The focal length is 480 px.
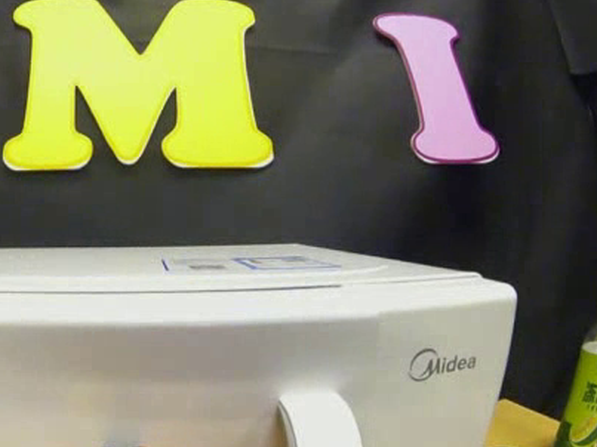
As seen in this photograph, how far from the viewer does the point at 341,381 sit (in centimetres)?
16.2

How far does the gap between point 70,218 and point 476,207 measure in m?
0.626

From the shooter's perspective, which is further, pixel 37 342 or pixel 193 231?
pixel 193 231

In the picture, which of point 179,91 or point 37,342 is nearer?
point 37,342

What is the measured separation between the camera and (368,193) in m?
0.683

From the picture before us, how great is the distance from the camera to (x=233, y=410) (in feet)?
0.482

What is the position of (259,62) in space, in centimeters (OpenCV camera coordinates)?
(-4.3, -26.5, 65.9)

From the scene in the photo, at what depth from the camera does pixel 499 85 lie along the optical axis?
81.3 cm

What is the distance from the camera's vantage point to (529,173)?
0.816 m

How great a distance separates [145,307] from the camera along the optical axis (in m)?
0.141

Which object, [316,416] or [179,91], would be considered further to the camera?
[179,91]

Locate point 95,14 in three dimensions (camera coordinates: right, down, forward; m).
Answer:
(-0.262, -0.347, 0.569)

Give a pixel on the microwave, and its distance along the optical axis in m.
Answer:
(80, 403), 0.128 m

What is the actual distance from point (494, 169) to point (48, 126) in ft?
2.328

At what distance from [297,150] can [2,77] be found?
419mm

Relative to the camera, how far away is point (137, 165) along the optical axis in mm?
578

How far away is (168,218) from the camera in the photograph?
0.587m
